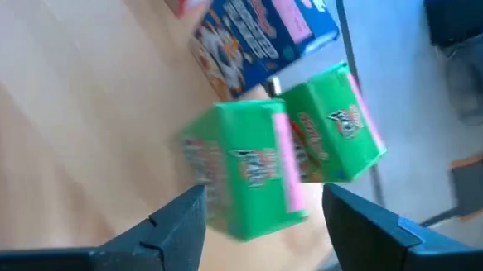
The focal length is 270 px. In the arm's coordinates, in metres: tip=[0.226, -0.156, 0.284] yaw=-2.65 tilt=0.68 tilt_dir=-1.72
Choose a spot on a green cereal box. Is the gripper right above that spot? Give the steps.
Green cereal box: pixel (238, 139)
Spot straight below the gripper: (243, 194)
Offset right in the picture: about -0.002 m
Offset up in the picture: about 0.027 m
Picture right, in the arm's axes = (cos(yaw), sin(yaw)) = (cos(-2.65), sin(-2.65)) = (-0.882, -0.472)
Picture up, in the arm's axes = (-sin(yaw), cos(yaw)) = (0.472, -0.882)
Move = offset right * picture right + offset up * picture up = -0.002 * (-0.882, -0.472) + 0.027 * (0.472, -0.882) = (0.015, -0.023) m
New position = tip + move = (0.226, -0.156) + (0.015, -0.023) = (0.241, -0.179) m
Distance to move = sqrt(0.015^2 + (-0.023)^2) = 0.027 m
Lined up (within 0.02 m)? 0.027 >= 0.02, so no
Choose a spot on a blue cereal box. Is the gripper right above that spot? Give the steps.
Blue cereal box: pixel (254, 34)
Spot straight below the gripper: (243, 194)
Offset right in the picture: about 0.021 m
Offset up in the picture: about 0.107 m
Picture right, in the arm's axes = (cos(yaw), sin(yaw)) = (cos(-2.65), sin(-2.65)) = (-0.882, -0.472)
Picture up, in the arm's axes = (-sin(yaw), cos(yaw)) = (0.472, -0.882)
Move = offset right * picture right + offset up * picture up = 0.021 * (-0.882, -0.472) + 0.107 * (0.472, -0.882) = (0.032, -0.104) m
New position = tip + move = (0.226, -0.156) + (0.032, -0.104) = (0.258, -0.260) m
Distance to move = sqrt(0.032^2 + (-0.104)^2) = 0.109 m
Lined up (within 0.02 m)? 0.109 >= 0.02, so no
